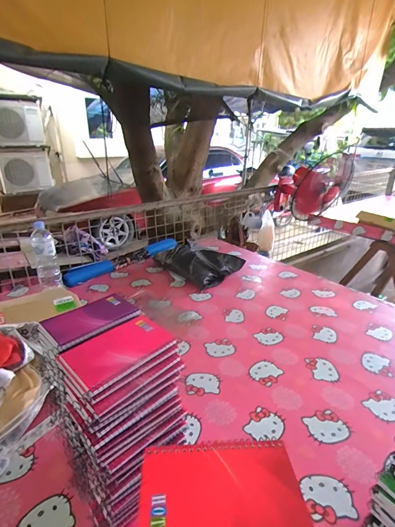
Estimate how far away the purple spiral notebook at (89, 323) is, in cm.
48.0
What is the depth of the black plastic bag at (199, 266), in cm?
130.9
